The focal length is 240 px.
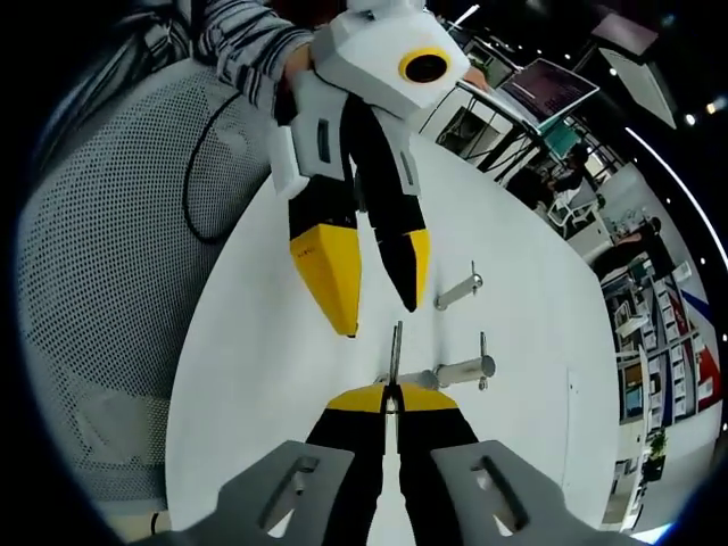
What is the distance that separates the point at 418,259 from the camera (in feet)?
0.437

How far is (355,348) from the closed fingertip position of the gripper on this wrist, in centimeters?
8.0

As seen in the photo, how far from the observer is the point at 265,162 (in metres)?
0.241

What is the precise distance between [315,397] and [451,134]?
100.99 inches

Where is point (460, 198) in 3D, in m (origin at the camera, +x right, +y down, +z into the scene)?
(0.143, -0.139, 0.388)

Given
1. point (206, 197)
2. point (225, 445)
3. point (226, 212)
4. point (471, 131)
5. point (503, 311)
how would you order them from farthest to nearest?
point (471, 131) → point (503, 311) → point (226, 212) → point (206, 197) → point (225, 445)

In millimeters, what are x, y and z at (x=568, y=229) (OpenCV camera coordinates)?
(2828, -726, 2708)

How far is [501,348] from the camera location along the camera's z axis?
27.6 cm

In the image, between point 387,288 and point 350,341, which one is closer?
point 350,341

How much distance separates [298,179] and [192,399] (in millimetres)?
175

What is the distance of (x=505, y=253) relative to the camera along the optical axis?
1.245 feet

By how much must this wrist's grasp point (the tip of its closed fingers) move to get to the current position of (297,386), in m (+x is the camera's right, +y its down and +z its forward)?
(-0.067, 0.023, 0.042)

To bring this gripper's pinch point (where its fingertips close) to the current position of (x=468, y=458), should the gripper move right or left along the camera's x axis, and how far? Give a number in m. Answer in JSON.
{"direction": "right", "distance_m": 0.020}

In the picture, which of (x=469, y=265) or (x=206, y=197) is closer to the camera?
(x=206, y=197)

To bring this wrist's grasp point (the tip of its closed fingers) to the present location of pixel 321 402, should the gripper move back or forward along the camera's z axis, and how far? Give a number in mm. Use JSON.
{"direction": "forward", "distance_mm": 44}

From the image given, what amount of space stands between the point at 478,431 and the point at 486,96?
59.9 centimetres

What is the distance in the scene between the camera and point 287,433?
14.6 cm

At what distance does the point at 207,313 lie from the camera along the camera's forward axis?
15.8cm

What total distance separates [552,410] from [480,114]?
74.88 inches

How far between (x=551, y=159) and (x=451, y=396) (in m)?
2.461

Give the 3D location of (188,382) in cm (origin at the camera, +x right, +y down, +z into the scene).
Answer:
(-14.5, 8.0, 12.8)

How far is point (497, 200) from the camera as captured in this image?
46.2 cm

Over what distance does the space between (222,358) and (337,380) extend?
95 millimetres

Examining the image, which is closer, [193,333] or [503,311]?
[193,333]

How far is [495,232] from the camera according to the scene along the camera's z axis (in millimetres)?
392

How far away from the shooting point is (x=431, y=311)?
0.832ft

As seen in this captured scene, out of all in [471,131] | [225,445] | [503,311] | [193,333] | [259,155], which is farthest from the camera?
[471,131]
